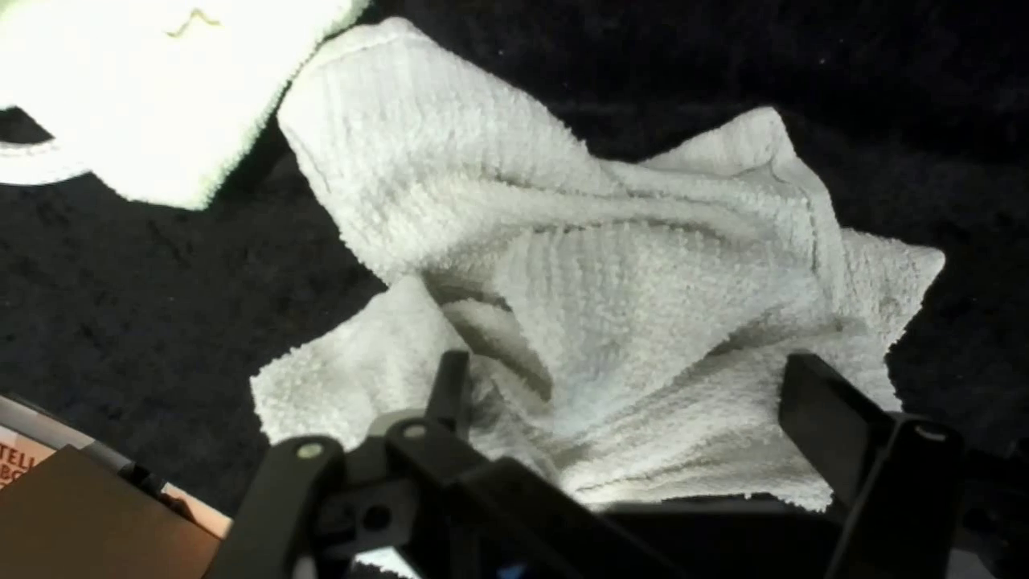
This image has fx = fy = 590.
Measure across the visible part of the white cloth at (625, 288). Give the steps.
Physical size ≈ 16.4 cm
Edges: (340, 231), (892, 342)
Size in the image = √((892 - 340)² + (342 - 231)²) = 563 px
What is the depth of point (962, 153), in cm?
17.7
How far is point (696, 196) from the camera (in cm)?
16.4
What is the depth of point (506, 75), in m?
0.18
